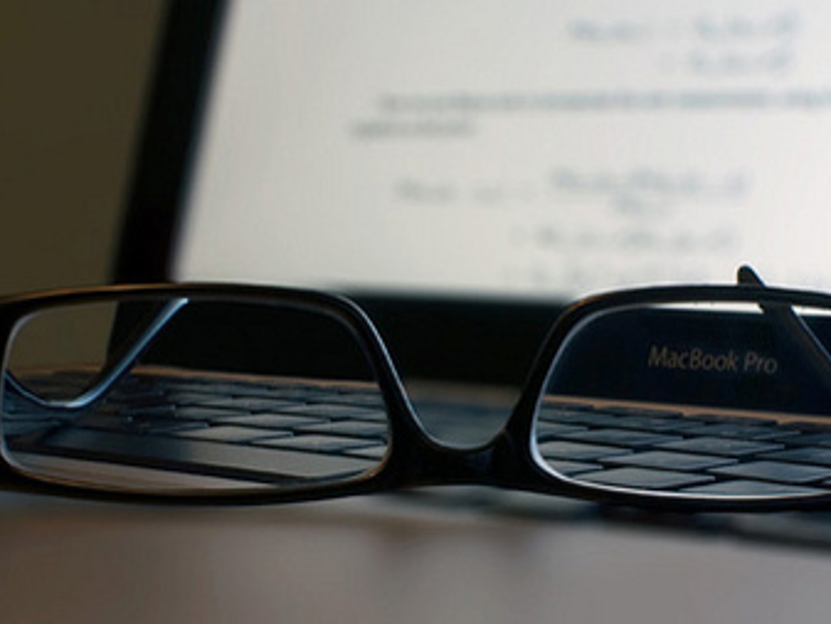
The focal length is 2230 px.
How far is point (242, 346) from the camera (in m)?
0.305
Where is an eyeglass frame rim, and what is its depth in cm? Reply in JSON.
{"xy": [432, 455], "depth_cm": 29.8}
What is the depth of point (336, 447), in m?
0.303
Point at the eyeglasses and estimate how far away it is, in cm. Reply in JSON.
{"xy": [560, 430], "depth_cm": 30.0}
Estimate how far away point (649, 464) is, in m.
0.300
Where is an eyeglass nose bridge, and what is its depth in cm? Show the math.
Pixel: (450, 459)
Edges: (390, 455), (523, 467)
Size in pixels = √((523 - 390)² + (467 - 455)²) = 134 px
Real size ≈ 1.8 cm
Distance from the camera = focal length · real size / size in pixels = 2230 · 1.8 / 134 = 30.0 cm
